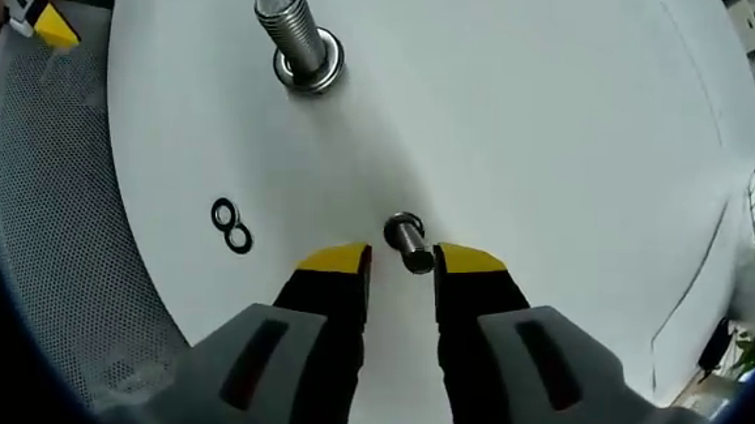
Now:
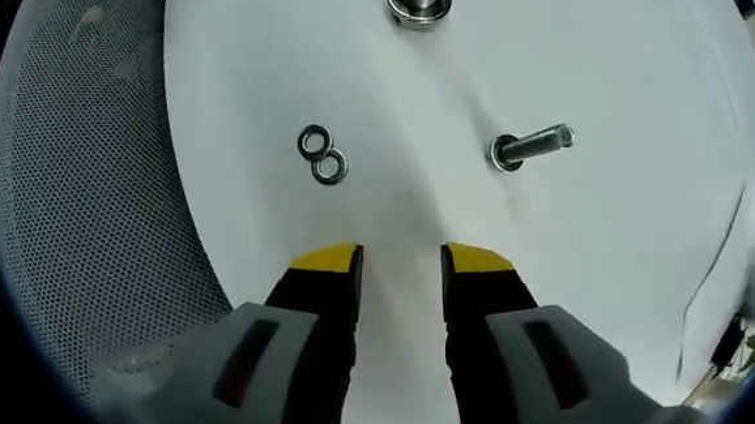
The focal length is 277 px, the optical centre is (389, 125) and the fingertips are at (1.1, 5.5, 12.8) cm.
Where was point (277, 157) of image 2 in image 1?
[198, 224]
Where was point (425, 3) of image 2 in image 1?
[312, 68]
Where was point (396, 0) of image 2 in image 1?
[285, 70]
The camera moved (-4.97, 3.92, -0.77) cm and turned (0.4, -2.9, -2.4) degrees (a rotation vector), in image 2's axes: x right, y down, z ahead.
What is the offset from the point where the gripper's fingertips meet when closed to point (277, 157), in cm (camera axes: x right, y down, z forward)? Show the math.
Match in image 1: (198, 224)
Lens distortion: too large to triangulate
Depth by eye ≈ 14.3 cm
Right of the camera ≈ -6.2 cm
Down from the camera ≈ 1.7 cm
From the fingertips = (right, down, depth) - fingertips = (-6.2, 1.7, 14.3) - (1.1, 5.5, 12.8) = (-7.3, -3.8, 1.5) cm
Between the fingers? no
